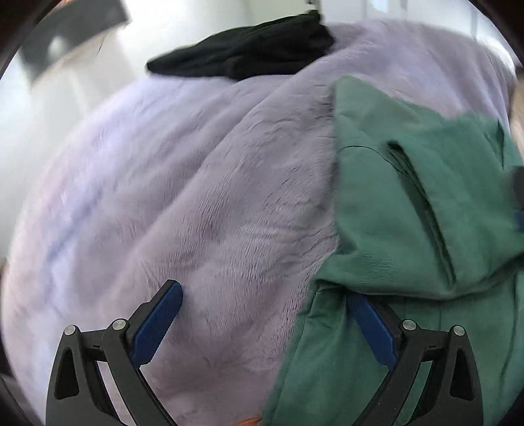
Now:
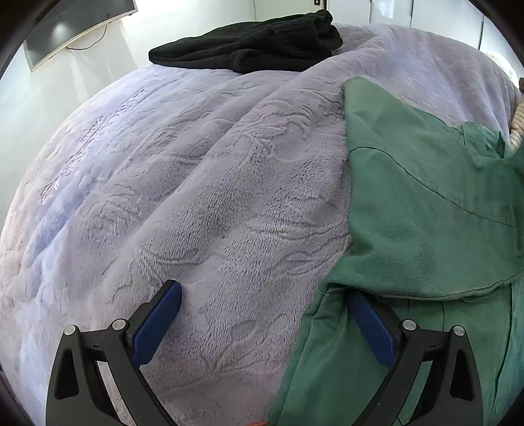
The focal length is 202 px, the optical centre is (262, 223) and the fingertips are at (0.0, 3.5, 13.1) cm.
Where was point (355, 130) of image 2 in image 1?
[342, 131]
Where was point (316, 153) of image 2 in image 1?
[306, 157]
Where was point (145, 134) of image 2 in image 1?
[145, 147]
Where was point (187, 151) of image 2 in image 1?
[184, 162]
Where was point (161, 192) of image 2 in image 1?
[161, 202]
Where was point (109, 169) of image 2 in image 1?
[113, 182]
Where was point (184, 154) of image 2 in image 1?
[182, 165]
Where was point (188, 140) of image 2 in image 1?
[185, 151]
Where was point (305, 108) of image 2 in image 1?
[294, 114]
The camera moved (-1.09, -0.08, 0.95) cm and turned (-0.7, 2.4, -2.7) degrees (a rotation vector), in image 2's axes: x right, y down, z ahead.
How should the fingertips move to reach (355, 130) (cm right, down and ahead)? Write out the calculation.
In image 1: (342, 131)
Lens distortion: too large to triangulate
Estimated depth ≈ 13.3 cm
Right of the camera ≈ 7.3 cm
Down from the camera ≈ -7.2 cm
Offset = (right, down, depth) - fingertips = (7.3, -7.2, 13.3) - (0.0, 3.5, 13.1) = (7.3, -10.7, 0.2) cm
Between the fingers? no
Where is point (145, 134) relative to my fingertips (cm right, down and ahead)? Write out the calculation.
In image 1: (145, 147)
Lens distortion: too large to triangulate
Estimated depth ≈ 17.1 cm
Right of the camera ≈ -12.3 cm
Down from the camera ≈ -9.3 cm
Offset = (right, down, depth) - fingertips = (-12.3, -9.3, 17.1) - (0.0, 3.5, 13.1) = (-12.3, -12.8, 4.0) cm
Between the fingers? no
